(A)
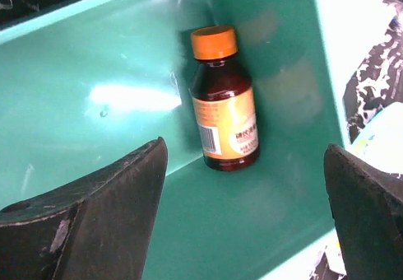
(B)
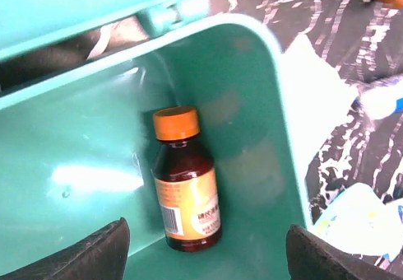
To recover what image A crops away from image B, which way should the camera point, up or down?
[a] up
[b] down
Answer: [a]
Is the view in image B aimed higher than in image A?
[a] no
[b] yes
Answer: [b]
